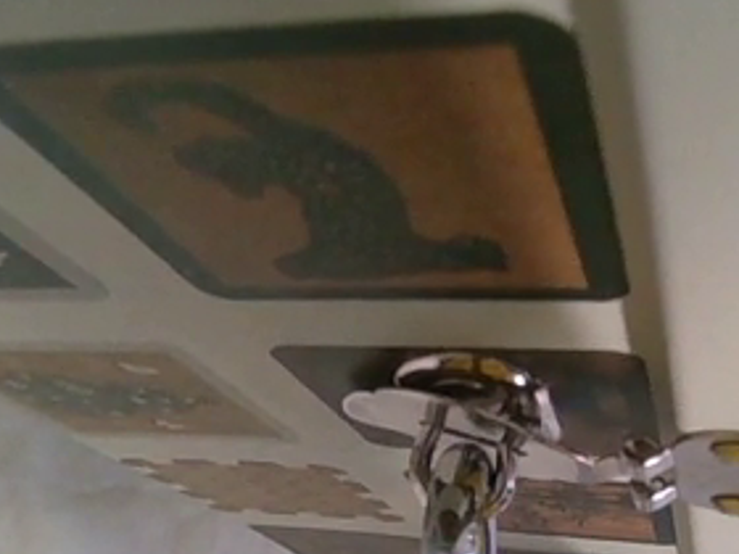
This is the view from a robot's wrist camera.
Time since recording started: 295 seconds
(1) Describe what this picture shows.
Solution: A close-up of a pale surface decorated with dark-bordered brown pictures, including a dark arched figure, with a shiny metal fastening in front at the lower right.
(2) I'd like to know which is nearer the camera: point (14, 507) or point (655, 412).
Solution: Looks like point (655, 412).
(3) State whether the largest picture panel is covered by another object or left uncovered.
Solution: It is uncovered, with no object in front of it.
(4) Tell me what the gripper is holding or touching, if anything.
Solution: No gripper can be seen in the photo, so nothing is visibly being held or touched by one.
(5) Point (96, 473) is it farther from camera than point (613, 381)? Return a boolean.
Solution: true
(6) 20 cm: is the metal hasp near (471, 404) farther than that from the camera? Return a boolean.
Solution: false
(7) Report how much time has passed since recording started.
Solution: 295 seconds have passed since recording started.
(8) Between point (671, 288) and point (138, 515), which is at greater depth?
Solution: Probably point (138, 515).
